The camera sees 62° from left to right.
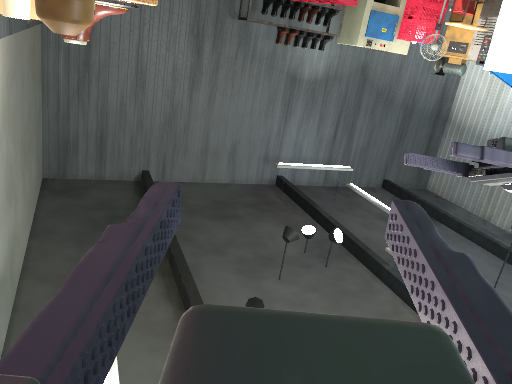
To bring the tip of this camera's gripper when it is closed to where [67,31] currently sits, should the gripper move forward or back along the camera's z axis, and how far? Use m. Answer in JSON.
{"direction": "forward", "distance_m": 0.077}

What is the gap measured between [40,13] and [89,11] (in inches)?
1.01

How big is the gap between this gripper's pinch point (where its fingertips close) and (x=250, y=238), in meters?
4.746

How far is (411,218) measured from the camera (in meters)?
0.149

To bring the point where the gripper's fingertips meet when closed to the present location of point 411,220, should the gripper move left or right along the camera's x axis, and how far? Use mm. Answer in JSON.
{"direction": "right", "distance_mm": 43}

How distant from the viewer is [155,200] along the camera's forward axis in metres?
0.148

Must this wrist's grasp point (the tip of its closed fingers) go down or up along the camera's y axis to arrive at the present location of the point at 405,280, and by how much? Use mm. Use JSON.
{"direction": "down", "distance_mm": 22}

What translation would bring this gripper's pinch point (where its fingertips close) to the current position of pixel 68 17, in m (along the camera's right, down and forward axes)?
(-0.115, -0.104, 0.069)

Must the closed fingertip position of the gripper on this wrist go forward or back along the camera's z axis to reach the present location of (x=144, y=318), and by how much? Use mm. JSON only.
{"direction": "forward", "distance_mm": 3117}

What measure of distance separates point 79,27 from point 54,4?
0.057 ft

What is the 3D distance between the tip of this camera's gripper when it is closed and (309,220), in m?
5.564

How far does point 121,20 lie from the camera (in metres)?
5.217

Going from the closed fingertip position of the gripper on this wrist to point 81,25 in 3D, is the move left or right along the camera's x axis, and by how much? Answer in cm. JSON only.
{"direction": "left", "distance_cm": 11.1}

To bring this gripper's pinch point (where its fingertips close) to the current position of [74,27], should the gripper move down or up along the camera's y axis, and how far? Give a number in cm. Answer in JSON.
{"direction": "up", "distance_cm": 10.1}

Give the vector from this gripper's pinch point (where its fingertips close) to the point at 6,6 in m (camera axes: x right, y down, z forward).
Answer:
(-0.746, -0.553, 1.091)

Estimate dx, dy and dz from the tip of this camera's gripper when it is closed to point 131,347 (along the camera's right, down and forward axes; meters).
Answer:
(-0.877, 1.075, 2.807)

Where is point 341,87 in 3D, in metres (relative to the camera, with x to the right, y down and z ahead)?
(1.326, -1.621, 6.631)

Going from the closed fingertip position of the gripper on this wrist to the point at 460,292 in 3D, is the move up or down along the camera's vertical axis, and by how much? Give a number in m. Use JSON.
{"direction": "down", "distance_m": 0.018}

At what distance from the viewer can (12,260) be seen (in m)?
3.121

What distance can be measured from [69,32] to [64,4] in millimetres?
17
